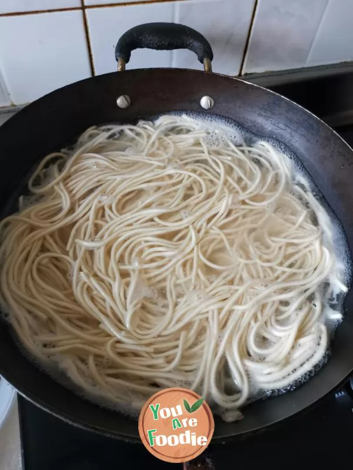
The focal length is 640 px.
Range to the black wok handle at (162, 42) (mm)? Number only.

690

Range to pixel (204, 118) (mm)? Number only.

781

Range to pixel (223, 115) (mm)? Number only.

772

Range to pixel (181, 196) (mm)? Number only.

737

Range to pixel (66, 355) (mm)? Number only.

612

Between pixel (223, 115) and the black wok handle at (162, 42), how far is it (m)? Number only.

0.126

